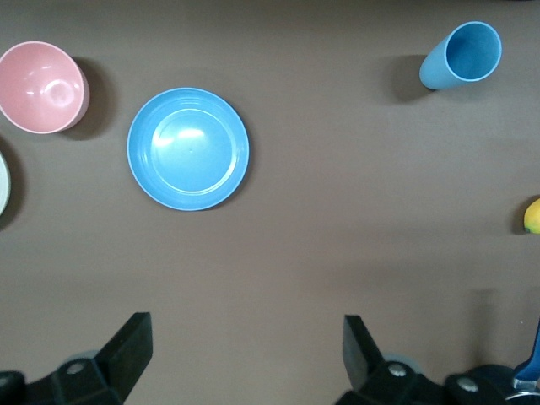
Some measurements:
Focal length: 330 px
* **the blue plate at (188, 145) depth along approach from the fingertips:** 0.40 m
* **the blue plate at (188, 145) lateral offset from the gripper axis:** left: 0.13 m
